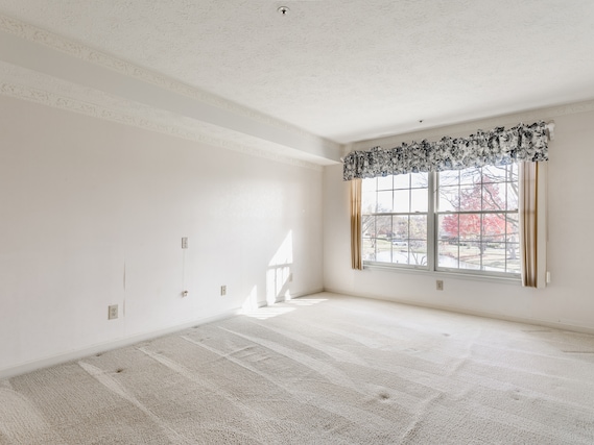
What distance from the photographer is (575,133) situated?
3.59 m

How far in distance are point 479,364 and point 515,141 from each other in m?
2.57

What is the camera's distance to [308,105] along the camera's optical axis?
366 cm

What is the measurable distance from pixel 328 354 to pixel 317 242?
284 centimetres

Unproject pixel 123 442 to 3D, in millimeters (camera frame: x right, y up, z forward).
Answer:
(-928, -1181, 1782)

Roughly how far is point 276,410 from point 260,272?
104 inches

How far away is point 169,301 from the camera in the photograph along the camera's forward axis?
357cm

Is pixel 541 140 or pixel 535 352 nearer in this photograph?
pixel 535 352

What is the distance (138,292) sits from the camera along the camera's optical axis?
3.32 metres

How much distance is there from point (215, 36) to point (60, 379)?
2.75 m

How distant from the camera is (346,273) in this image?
5.50 m

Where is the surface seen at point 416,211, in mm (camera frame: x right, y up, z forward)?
(1725, 165, 4796)

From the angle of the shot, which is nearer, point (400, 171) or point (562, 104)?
point (562, 104)

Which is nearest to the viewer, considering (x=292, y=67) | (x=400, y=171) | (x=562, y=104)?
(x=292, y=67)

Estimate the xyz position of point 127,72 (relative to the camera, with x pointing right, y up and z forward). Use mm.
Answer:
(-1407, 1250, 2767)

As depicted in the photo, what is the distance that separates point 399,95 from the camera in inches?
133

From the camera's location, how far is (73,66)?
2.47 metres

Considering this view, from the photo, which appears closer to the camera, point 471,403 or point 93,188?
point 471,403

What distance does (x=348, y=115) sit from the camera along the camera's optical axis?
399cm

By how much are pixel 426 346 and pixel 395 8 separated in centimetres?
282

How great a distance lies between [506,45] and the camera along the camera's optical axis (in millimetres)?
2428

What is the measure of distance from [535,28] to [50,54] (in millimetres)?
3351

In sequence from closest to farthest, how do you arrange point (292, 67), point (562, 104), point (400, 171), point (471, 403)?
point (471, 403)
point (292, 67)
point (562, 104)
point (400, 171)
